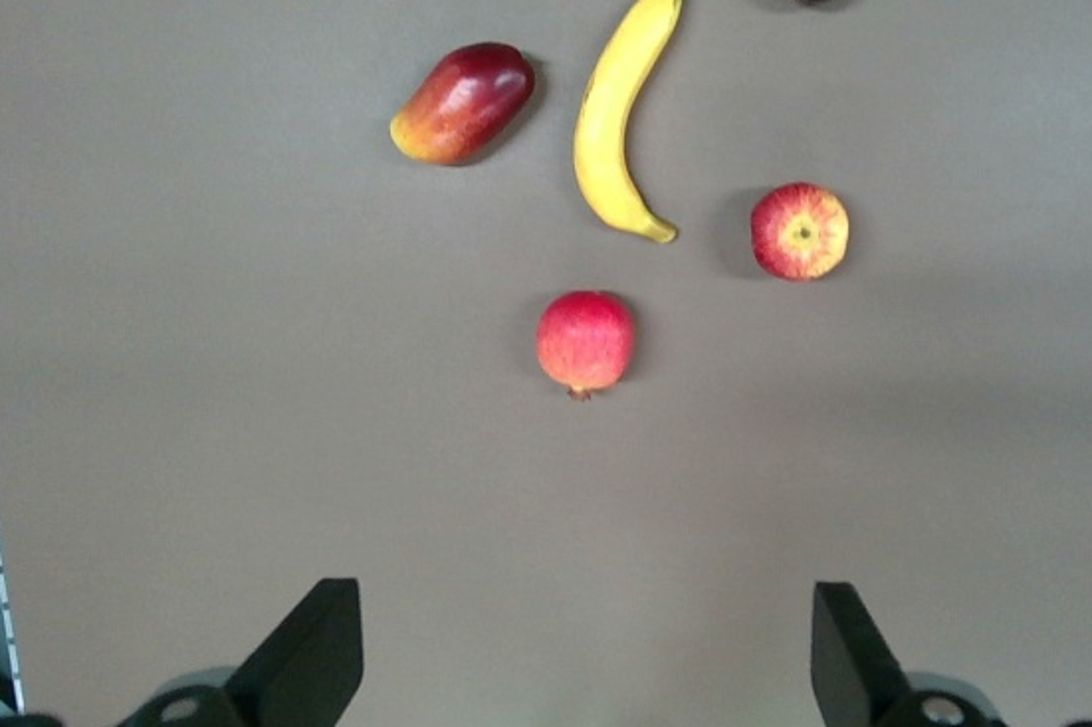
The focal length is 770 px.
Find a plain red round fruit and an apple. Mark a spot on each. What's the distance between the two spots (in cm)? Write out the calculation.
Plain red round fruit: at (585, 333), depth ~ 58.4 cm
Apple: at (797, 218), depth ~ 55.4 cm
Difference in the image plane ~ 17.5 cm
Depth difference = 58.4 - 55.4 = 3.0 cm
Distance = sqrt(difference in the image plane**2 + depth difference**2) = sqrt(17.5**2 + 3.0**2) = 17.8 cm
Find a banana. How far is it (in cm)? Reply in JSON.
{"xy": [625, 64], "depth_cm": 57.0}
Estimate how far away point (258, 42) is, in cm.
62.8
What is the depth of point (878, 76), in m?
0.588
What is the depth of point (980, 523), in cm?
65.1
